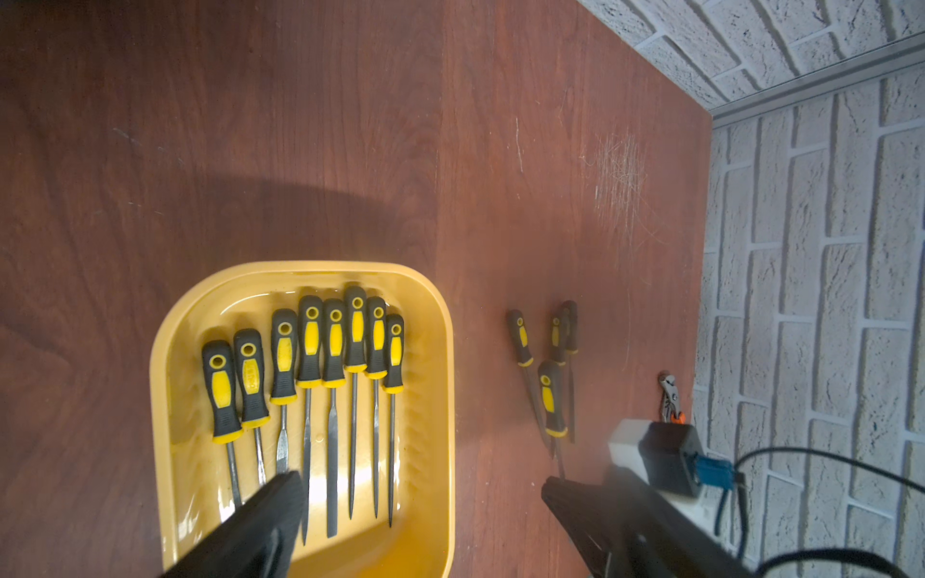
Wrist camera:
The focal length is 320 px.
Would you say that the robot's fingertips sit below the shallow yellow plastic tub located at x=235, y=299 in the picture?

yes

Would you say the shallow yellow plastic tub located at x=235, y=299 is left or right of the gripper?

left

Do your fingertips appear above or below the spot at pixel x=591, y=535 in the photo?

above

